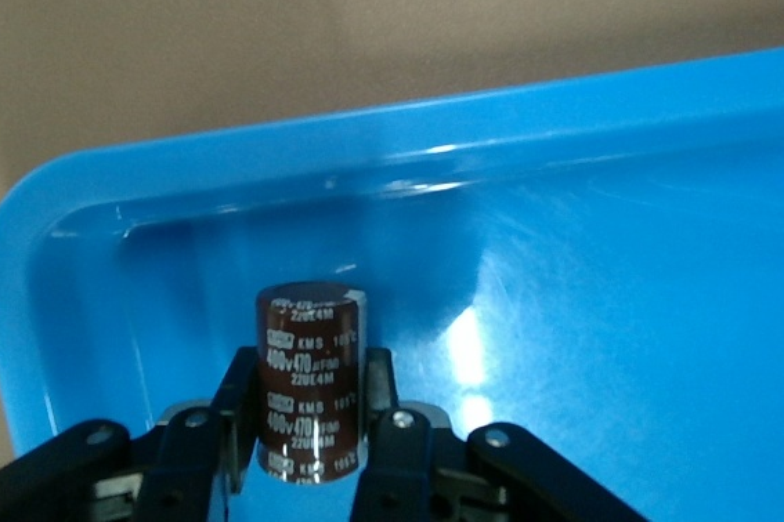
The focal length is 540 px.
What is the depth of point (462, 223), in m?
0.158
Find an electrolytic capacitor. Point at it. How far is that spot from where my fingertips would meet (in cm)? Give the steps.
Where the fingertips would meet: at (312, 398), depth ~ 16.4 cm
Electrolytic capacitor: at (309, 381), depth ~ 12.7 cm
Forward = object depth - fingertip depth = 12.7 - 16.4 = -3.7 cm
Right of the fingertips ~ 0.2 cm
Down from the fingertips ~ -1.8 cm
Distance = sqrt(forward**2 + right**2 + down**2) = sqrt((-3.7)**2 + 0.2**2 + (-1.8)**2) = 4.1 cm
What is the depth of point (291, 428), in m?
0.129
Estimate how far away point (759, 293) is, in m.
0.158
